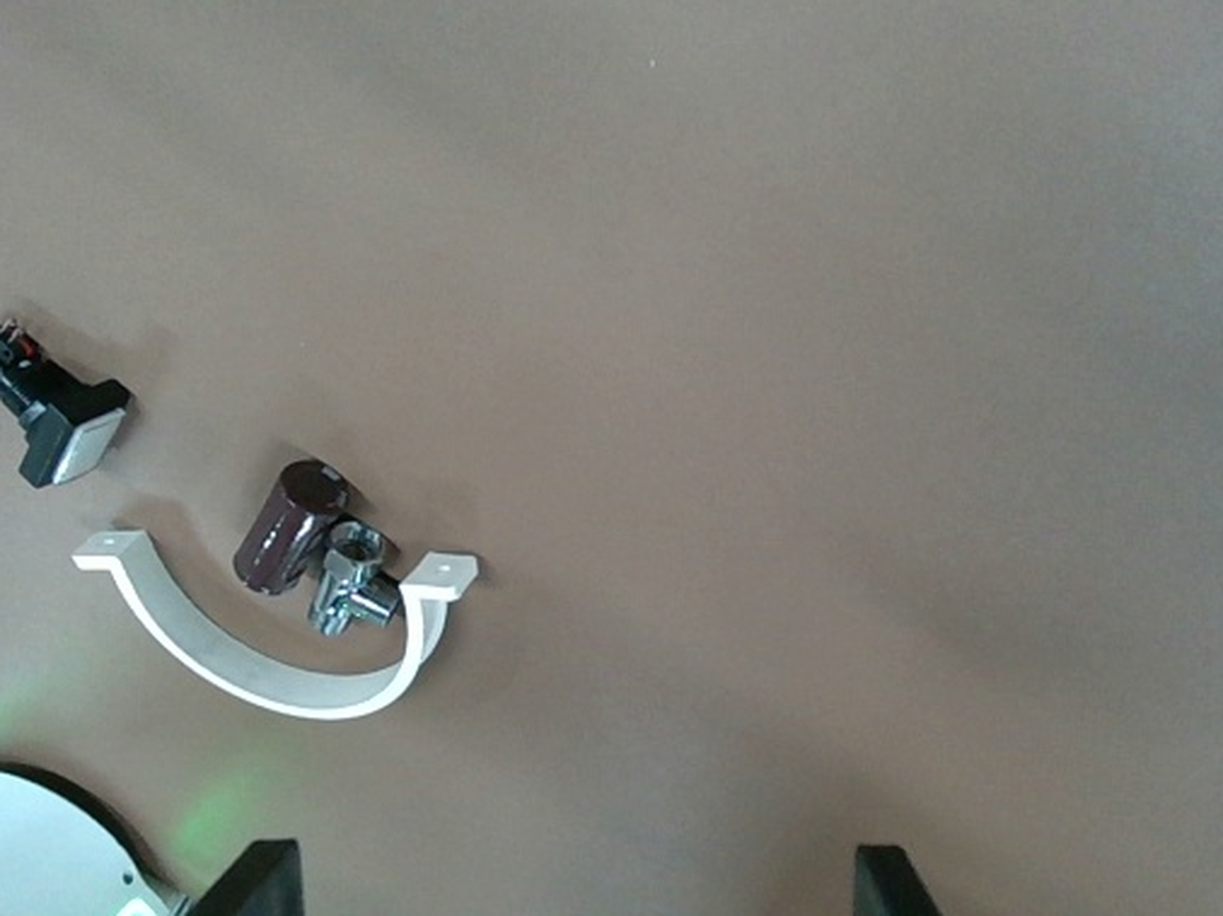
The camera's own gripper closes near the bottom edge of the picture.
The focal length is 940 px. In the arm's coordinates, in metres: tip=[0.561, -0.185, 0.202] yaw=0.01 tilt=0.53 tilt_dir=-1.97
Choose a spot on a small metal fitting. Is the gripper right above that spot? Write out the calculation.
Small metal fitting: pixel (358, 583)
Going straight down, the gripper lands at: (737, 405)
Gap right in the image: about -0.160 m
Gap up in the image: about -0.091 m
Image right, in the arm's axes = (cos(yaw), sin(yaw)) = (cos(0.01), sin(0.01)) = (1.000, 0.010)
Image up, in the arm's axes = (-sin(yaw), cos(yaw)) = (-0.010, 1.000)
Move = gap right * image right + gap up * image up = -0.160 * (1.000, 0.010) + (-0.091) * (-0.010, 1.000) = (-0.159, -0.093) m
Target = tip + move = (0.561, -0.185) + (-0.159, -0.093) = (0.402, -0.278) m
Length of the move = sqrt((-0.159)^2 + (-0.093)^2) = 0.184 m
Lined up (within 0.02 m)? 0.184 >= 0.02, so no
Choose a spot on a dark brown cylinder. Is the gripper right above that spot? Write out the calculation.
Dark brown cylinder: pixel (293, 523)
Going straight down, the gripper lands at: (737, 405)
Gap right in the image: about -0.178 m
Gap up in the image: about -0.057 m
Image right, in the arm's axes = (cos(yaw), sin(yaw)) = (cos(0.01), sin(0.01)) = (1.000, 0.010)
Image up, in the arm's axes = (-sin(yaw), cos(yaw)) = (-0.010, 1.000)
Move = gap right * image right + gap up * image up = -0.178 * (1.000, 0.010) + (-0.057) * (-0.010, 1.000) = (-0.177, -0.059) m
Target = tip + move = (0.561, -0.185) + (-0.177, -0.059) = (0.384, -0.244) m
Length of the move = sqrt((-0.177)^2 + (-0.059)^2) = 0.187 m
Lined up (within 0.02 m)? 0.187 >= 0.02, so no
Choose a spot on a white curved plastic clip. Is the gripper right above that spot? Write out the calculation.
White curved plastic clip: pixel (276, 680)
Going straight down, the gripper lands at: (737, 405)
Gap right in the image: about -0.224 m
Gap up in the image: about -0.167 m
Image right, in the arm's axes = (cos(yaw), sin(yaw)) = (cos(0.01), sin(0.01)) = (1.000, 0.010)
Image up, in the arm's axes = (-sin(yaw), cos(yaw)) = (-0.010, 1.000)
Move = gap right * image right + gap up * image up = -0.224 * (1.000, 0.010) + (-0.167) * (-0.010, 1.000) = (-0.222, -0.169) m
Target = tip + move = (0.561, -0.185) + (-0.222, -0.169) = (0.339, -0.354) m
Length of the move = sqrt((-0.222)^2 + (-0.169)^2) = 0.279 m
Lined up (within 0.02 m)? 0.279 >= 0.02, so no
